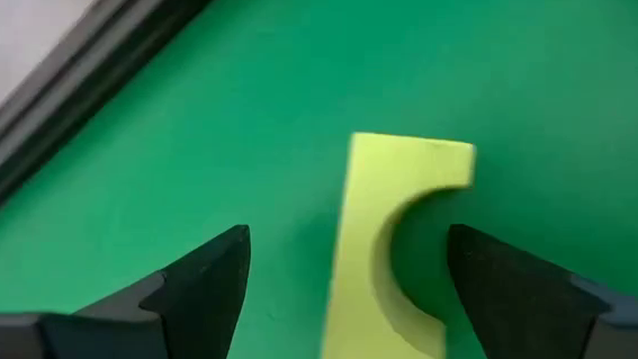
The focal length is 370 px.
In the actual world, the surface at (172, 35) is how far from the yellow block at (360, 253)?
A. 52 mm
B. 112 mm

B. 112 mm

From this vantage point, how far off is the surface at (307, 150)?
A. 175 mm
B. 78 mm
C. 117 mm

C. 117 mm

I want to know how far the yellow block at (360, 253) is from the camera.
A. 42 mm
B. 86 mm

B. 86 mm

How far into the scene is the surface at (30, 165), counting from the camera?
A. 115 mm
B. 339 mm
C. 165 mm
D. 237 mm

C. 165 mm

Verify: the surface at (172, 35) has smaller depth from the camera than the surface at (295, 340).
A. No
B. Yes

A. No

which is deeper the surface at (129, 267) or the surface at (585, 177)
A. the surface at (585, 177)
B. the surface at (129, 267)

B. the surface at (129, 267)

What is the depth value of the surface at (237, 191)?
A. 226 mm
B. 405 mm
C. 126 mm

C. 126 mm

